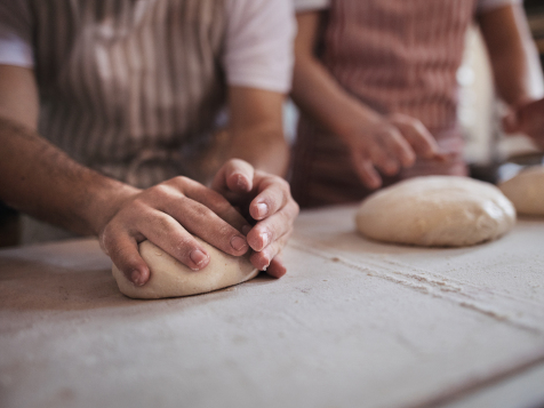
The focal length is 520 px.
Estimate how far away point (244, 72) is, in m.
0.965
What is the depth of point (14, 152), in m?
0.713
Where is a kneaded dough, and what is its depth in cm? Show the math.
Location: (437, 213)
Endpoints: (356, 215), (514, 210)
Apparent span = √((514 - 356)² + (215 - 210)²) = 158 px
Actual span ≈ 23.0 cm
Depth = focal length × actual span / apparent span = 520 × 23.0 / 158 = 75.7 cm
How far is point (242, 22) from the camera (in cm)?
96.7
